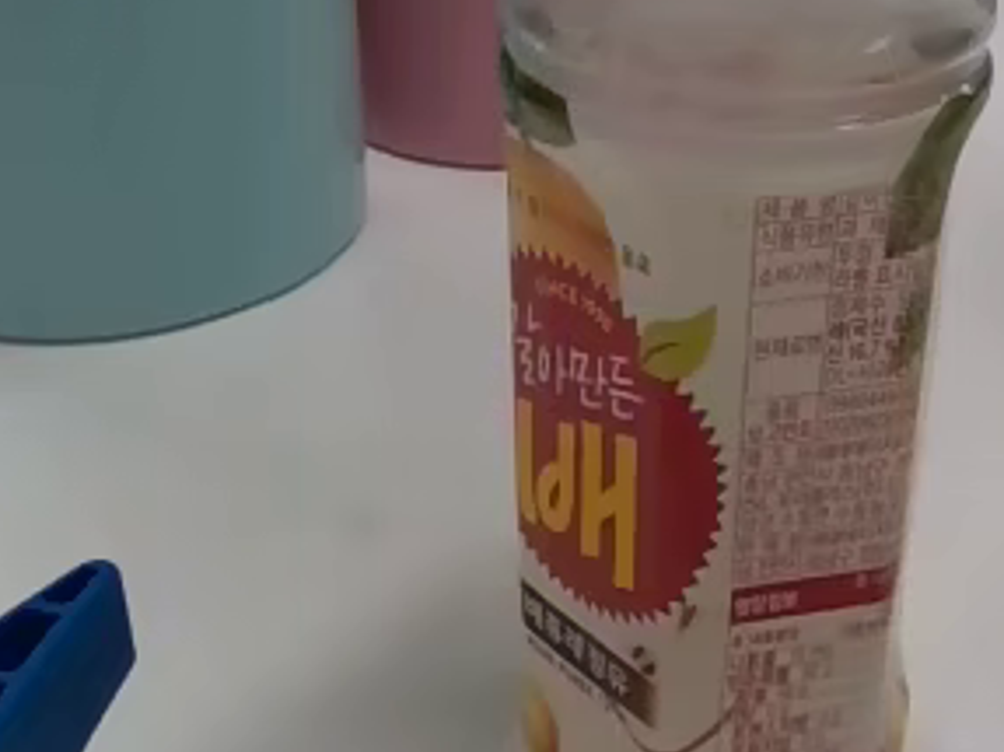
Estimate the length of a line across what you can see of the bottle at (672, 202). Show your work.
Actual size: about 5.7 cm
Edges: (512, 202), (942, 202)
Size in the image = 942 - 512 = 430 px
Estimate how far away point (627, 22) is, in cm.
16.3
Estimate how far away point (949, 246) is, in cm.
44.1
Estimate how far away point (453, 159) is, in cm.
48.9
